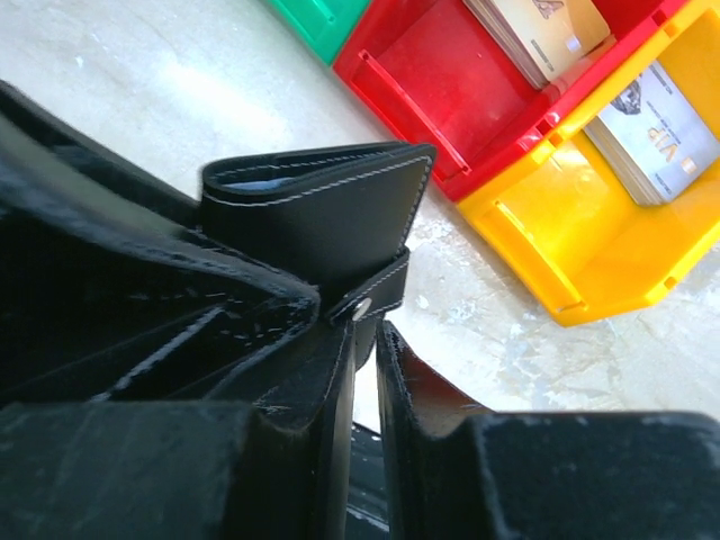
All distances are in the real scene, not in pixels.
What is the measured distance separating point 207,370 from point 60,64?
31.2 centimetres

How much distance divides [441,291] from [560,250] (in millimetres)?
96

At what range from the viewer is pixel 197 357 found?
0.097 meters

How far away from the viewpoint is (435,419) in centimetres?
7.1

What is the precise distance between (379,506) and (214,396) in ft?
0.959

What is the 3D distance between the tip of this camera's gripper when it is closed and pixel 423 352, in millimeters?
200

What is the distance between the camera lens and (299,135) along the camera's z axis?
316 mm

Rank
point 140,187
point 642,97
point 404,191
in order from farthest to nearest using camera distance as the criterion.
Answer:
point 642,97 > point 404,191 > point 140,187

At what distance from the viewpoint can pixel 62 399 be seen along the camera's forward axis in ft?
0.236

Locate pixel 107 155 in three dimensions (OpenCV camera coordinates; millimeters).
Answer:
(-51, -24, 85)

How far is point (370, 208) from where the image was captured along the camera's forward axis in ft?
0.390

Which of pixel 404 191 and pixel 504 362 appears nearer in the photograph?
pixel 404 191

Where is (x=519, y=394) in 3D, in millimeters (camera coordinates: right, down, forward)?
(119, 93, 350)

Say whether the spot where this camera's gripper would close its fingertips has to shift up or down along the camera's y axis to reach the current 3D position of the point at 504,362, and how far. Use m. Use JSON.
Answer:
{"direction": "down", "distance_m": 0.049}

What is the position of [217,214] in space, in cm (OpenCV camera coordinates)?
(-3.1, -1.3, 9.1)

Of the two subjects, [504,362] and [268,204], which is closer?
[268,204]

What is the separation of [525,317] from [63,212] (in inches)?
13.13

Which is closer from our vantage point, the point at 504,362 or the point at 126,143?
the point at 126,143

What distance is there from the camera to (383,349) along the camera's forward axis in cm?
11.6

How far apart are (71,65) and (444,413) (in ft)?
1.170

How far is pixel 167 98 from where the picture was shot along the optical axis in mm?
307

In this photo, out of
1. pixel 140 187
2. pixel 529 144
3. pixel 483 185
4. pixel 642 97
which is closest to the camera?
pixel 140 187

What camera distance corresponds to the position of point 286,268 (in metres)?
0.108

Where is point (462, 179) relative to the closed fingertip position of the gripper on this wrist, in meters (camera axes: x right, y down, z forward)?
(0.061, -0.080, 0.132)

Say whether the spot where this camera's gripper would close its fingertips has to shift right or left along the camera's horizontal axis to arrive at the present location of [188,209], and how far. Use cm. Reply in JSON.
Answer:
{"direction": "left", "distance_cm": 3.9}

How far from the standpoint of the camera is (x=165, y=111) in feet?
1.011

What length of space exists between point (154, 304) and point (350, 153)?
6.5 cm
